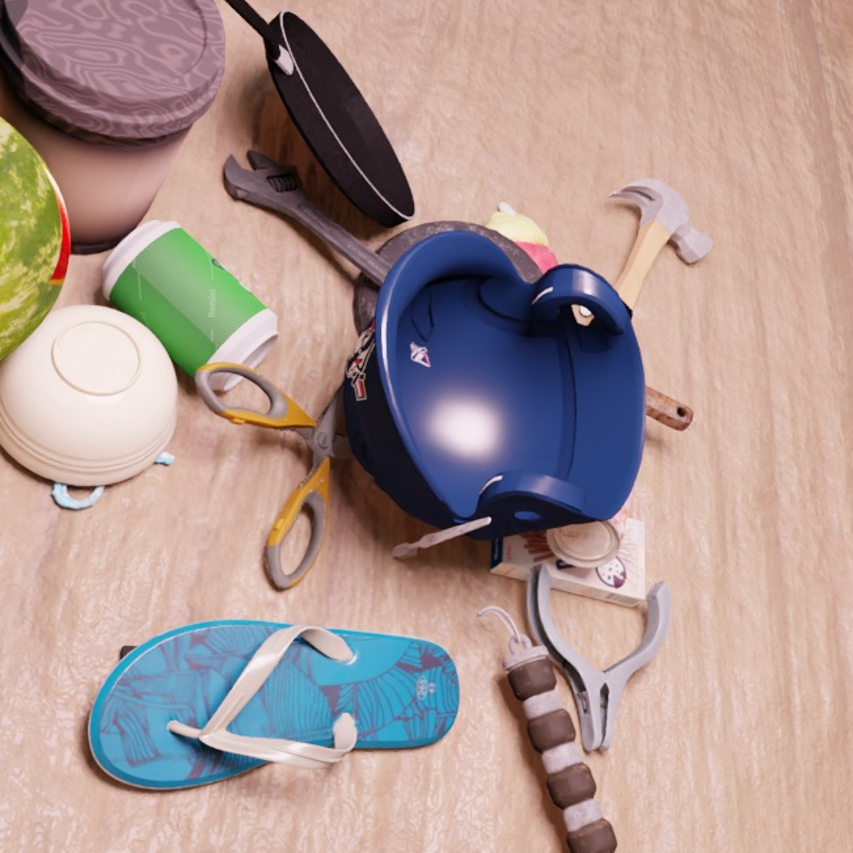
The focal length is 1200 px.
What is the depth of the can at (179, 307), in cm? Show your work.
Edges: (123, 240), (257, 366)
Actual size ≈ 15.6 cm
Apparent size = √((257 − 123)² + (366 − 240)²) = 184 px
Distance from the camera = focal length × actual size / apparent size = 1200 × 15.6 / 184 = 101.7 cm
